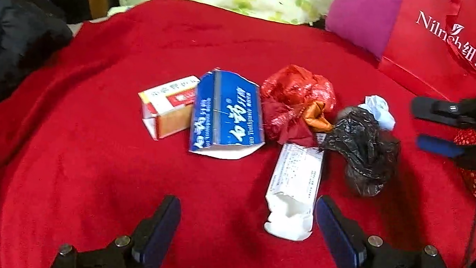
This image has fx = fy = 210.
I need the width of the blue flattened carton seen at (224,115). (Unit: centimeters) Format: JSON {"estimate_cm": 7.6}
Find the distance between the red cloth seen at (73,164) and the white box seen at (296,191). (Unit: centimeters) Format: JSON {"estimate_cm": 26.4}
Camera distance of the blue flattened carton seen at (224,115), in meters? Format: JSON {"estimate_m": 0.209}
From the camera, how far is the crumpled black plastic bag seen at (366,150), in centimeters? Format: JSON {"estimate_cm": 17.7}
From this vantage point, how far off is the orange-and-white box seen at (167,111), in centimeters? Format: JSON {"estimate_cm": 22.5}
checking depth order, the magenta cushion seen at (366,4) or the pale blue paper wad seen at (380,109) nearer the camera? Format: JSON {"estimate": "pale blue paper wad"}
